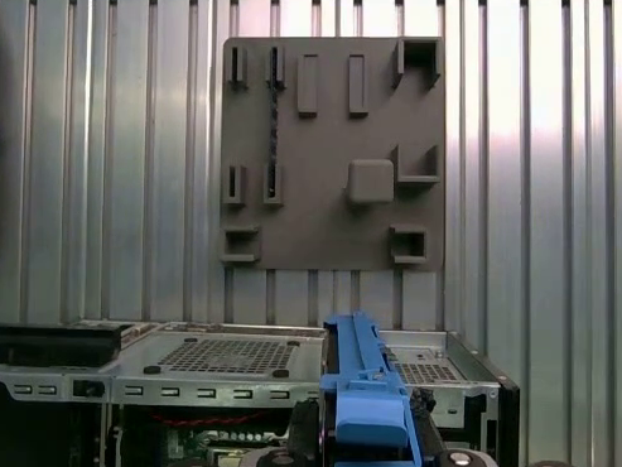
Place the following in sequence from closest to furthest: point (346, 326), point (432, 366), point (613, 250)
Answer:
point (346, 326) < point (432, 366) < point (613, 250)

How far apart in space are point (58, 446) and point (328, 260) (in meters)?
0.287

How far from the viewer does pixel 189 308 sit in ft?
1.559

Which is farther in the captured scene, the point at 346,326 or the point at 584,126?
the point at 584,126

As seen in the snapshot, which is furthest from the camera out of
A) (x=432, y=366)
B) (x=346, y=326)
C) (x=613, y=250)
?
(x=613, y=250)

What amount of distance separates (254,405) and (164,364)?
72mm

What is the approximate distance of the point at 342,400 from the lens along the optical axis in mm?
130

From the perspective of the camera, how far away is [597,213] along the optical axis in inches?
17.86

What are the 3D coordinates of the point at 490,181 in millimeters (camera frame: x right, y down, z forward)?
(168, -49, 459)

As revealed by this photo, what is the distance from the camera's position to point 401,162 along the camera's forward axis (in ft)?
1.487

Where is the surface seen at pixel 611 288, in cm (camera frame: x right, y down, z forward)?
(28.0, 5.1, 45.4)

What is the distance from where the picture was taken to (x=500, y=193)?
459 mm

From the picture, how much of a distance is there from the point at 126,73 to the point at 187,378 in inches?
12.24

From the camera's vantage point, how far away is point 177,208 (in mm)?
476

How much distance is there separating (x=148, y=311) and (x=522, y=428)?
1.201 feet

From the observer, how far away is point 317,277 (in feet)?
1.536

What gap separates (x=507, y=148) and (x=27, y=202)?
46.3cm

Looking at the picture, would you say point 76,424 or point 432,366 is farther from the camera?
point 76,424

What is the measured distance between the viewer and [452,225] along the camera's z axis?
46.2 centimetres

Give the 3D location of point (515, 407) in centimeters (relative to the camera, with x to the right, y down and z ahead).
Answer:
(12.1, 10.3, 29.4)

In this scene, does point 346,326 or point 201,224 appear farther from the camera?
point 201,224

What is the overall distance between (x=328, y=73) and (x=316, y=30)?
4.9 centimetres

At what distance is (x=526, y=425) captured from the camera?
1.506 feet
